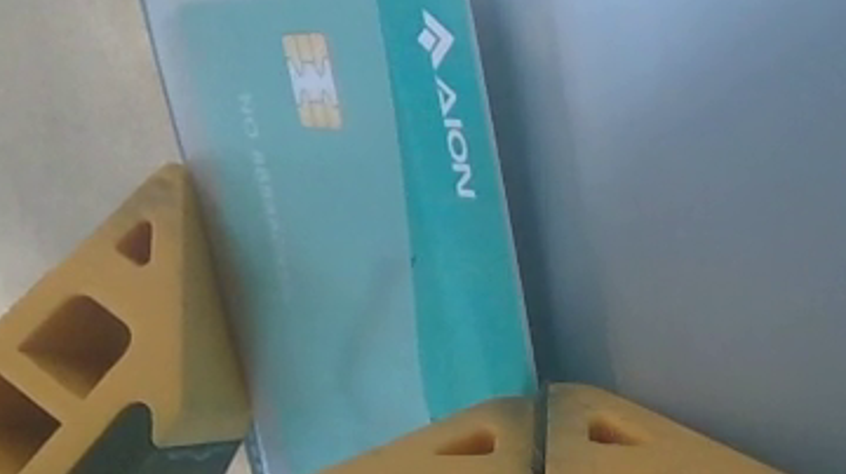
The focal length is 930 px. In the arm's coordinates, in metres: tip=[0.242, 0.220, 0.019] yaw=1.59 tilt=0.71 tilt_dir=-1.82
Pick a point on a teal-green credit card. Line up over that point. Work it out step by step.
Teal-green credit card: at (334, 125)
Spot straight below the gripper: (586, 405)
Error right in the picture: about -0.032 m
Error up in the picture: about 0.027 m
Picture right, in the arm's axes = (cos(yaw), sin(yaw)) = (cos(1.59), sin(1.59)) = (-0.019, 1.000)
Picture up, in the arm's axes = (-sin(yaw), cos(yaw)) = (-1.000, -0.019)
Move = error right * picture right + error up * picture up = -0.032 * (-0.019, 1.000) + 0.027 * (-1.000, -0.019) = (-0.026, -0.033) m
Goal = tip + move = (0.242, 0.220) + (-0.026, -0.033) = (0.216, 0.187) m
Length of the move = sqrt((-0.026)^2 + (-0.033)^2) = 0.042 m
Lined up already (within 0.02 m)? 0.042 >= 0.02, so no
